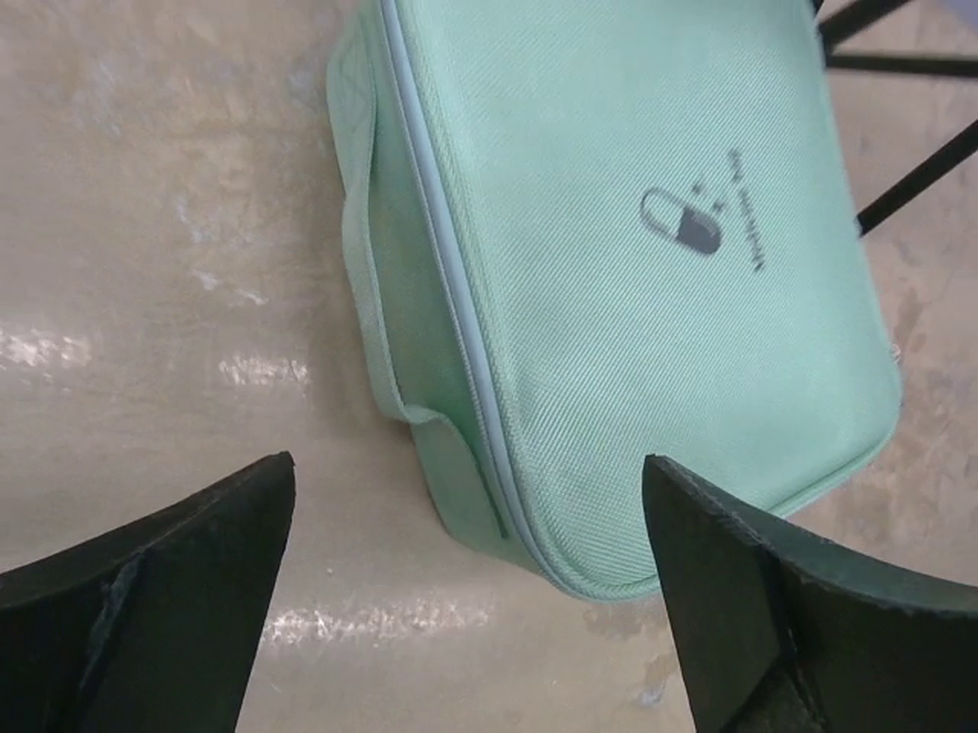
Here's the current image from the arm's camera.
[INFO] measured fingertip distance to the kit at (x=642, y=275): 10.5 centimetres
